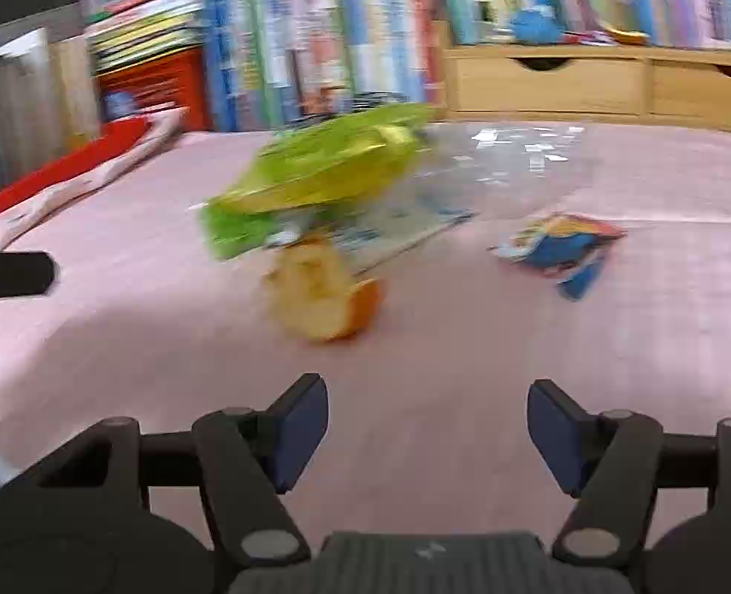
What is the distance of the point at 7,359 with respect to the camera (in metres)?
0.345

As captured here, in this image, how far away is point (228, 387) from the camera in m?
0.288

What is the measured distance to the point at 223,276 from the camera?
1.295ft

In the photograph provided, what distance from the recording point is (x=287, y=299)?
320 mm

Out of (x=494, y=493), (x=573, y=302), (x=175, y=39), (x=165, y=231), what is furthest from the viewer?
(x=175, y=39)

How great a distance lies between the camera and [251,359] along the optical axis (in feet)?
1.004

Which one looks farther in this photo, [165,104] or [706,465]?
[165,104]

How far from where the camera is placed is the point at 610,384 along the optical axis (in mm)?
238

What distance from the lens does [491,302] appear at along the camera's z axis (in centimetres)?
31.2

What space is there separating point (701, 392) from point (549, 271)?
13.2cm

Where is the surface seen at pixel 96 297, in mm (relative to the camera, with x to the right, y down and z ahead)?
(-214, 3, 402)

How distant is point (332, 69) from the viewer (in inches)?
29.63

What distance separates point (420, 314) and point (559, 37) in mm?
479

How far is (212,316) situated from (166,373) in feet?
0.186

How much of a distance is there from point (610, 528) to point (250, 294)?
1.071 feet

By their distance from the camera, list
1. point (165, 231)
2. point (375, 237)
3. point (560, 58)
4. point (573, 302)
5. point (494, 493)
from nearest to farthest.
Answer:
point (494, 493) → point (573, 302) → point (375, 237) → point (165, 231) → point (560, 58)

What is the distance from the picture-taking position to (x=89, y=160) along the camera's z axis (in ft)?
2.319

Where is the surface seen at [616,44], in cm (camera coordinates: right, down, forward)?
(29.5, -30.2, 56.4)

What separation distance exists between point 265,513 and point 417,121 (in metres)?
0.343

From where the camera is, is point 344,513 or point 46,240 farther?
point 46,240

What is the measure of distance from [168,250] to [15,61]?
1.695ft

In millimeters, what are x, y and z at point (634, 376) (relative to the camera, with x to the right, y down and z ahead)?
(126, 39, 238)

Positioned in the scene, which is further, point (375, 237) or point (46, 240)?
point (46, 240)
